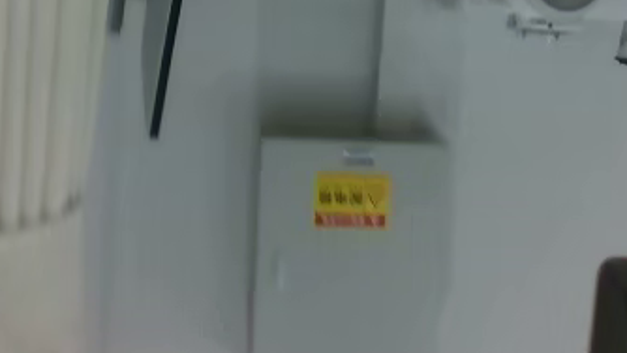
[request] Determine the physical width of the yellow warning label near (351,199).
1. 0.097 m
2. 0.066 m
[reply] 1. 0.097 m
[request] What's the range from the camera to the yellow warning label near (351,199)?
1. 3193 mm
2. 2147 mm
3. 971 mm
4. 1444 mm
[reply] 2. 2147 mm
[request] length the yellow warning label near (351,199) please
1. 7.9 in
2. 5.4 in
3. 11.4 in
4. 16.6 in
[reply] 2. 5.4 in
